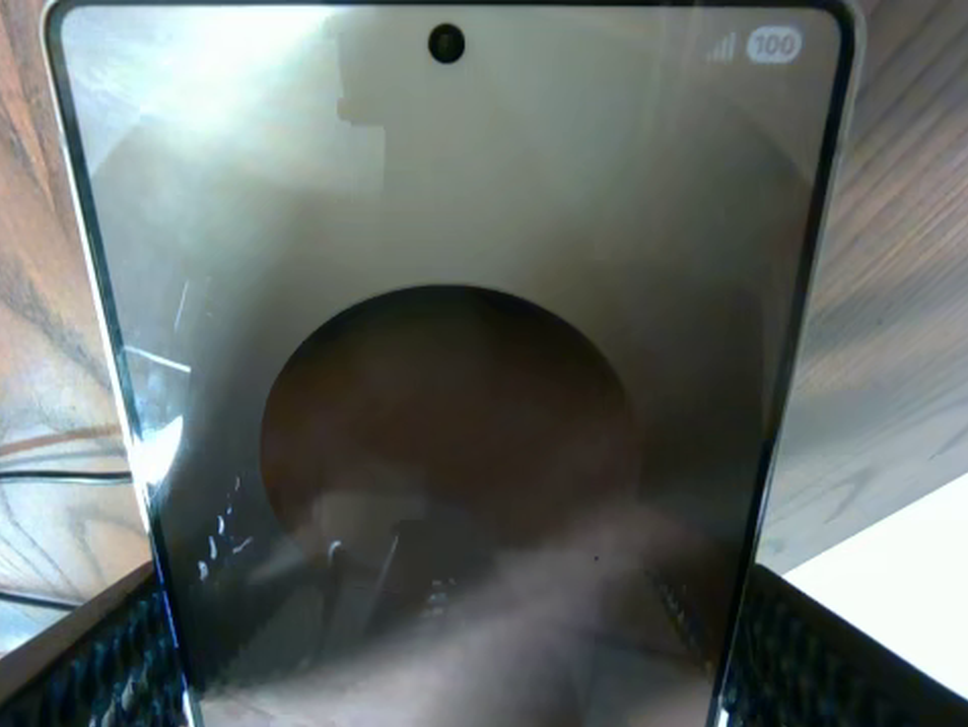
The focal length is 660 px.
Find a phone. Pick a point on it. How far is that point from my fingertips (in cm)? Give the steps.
Where the fingertips would meet: pixel (464, 600), depth ≈ 9.5 cm
Phone: pixel (449, 214), depth ≈ 6.4 cm
Forward = object depth − fingertip depth = 6.4 − 9.5 = -3.1 cm
Right of the fingertips ≈ -0.1 cm
Down from the fingertips ≈ -4.9 cm
Straight-line distance = √(forward² + right² + down²) = √((-3.1)² + (-0.1)² + (-4.9)²) = 5.8 cm
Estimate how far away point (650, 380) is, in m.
0.07
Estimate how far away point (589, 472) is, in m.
0.07
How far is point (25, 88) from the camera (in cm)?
14.2
